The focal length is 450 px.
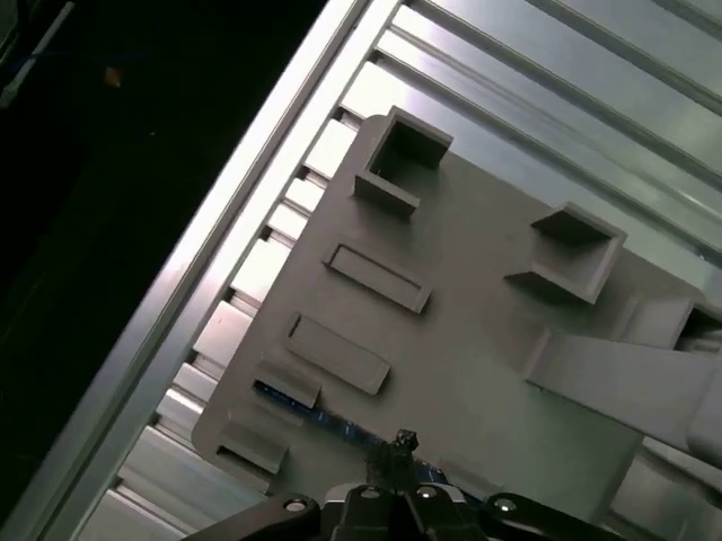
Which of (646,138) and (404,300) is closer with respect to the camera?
(404,300)

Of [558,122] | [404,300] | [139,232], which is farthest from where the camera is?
[139,232]

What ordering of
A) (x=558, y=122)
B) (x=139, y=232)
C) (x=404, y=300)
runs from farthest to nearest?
(x=139, y=232) → (x=558, y=122) → (x=404, y=300)

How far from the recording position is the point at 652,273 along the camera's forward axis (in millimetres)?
245

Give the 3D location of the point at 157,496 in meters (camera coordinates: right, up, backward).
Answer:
(-0.110, -0.120, -0.242)

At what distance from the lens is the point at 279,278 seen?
24.1cm

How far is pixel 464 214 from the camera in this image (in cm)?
24.4

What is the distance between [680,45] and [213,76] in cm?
102.8

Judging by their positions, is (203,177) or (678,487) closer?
(678,487)

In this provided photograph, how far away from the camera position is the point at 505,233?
243 mm

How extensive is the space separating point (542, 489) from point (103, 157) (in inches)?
45.33

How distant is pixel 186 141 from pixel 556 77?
0.979 meters

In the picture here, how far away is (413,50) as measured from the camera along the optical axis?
0.837ft

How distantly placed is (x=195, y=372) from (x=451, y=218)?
6.45 inches

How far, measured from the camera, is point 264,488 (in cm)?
21.4

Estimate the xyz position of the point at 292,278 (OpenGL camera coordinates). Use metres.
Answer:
(-0.036, -0.001, -0.241)

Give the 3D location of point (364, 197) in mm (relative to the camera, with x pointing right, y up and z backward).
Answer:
(3, 42, -238)

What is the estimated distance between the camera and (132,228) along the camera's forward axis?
1046 mm

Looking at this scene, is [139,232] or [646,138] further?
[139,232]

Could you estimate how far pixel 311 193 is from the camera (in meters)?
0.251

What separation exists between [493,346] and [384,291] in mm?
68

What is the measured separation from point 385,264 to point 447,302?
0.135 ft

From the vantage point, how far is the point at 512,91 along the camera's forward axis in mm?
255
